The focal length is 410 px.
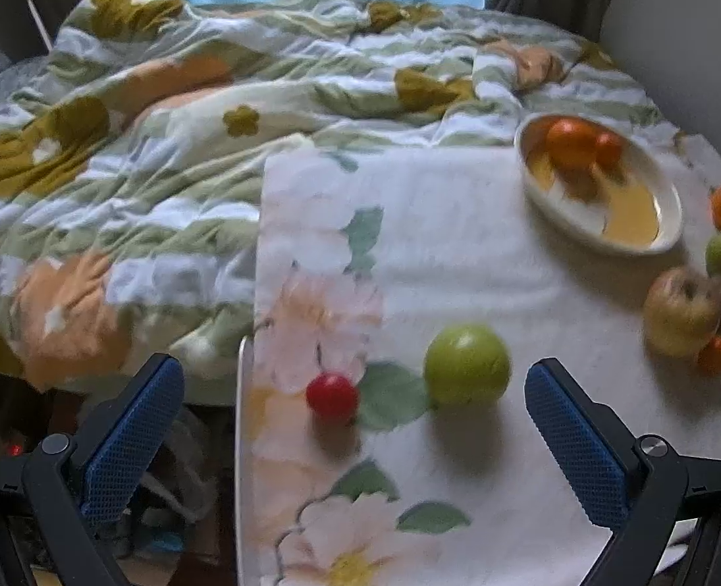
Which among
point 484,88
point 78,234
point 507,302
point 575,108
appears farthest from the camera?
point 575,108

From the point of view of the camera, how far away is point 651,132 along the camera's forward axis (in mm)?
746

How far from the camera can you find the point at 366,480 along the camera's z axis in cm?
22.9

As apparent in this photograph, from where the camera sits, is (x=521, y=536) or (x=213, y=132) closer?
(x=521, y=536)

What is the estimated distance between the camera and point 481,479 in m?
0.229

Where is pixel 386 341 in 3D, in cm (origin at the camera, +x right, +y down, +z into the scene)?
(1.8, 3.3, 27.9)

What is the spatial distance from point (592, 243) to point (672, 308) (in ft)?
0.308

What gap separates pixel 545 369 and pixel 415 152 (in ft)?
1.074

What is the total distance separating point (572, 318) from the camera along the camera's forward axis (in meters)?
0.290

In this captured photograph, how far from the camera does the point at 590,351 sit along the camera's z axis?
0.275 m

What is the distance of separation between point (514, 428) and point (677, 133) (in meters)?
0.927

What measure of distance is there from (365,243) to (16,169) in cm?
72.8

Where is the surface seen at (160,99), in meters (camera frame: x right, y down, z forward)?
(-0.410, -0.382, 0.683)

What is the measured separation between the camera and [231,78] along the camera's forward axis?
741 mm

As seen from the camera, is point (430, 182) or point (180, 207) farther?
point (180, 207)

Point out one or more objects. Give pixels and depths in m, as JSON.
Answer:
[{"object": "table", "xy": [255, 564], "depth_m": 0.197}, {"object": "cream bowl", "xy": [669, 228], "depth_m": 0.315}, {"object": "green apple", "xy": [467, 365], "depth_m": 0.221}, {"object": "yellow apple", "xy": [681, 307], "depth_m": 0.234}, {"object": "rumpled striped flowered duvet", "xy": [162, 156], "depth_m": 0.608}, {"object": "red tomato", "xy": [332, 396], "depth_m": 0.234}]

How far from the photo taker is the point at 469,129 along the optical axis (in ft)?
2.026

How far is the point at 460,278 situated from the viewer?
1.008ft
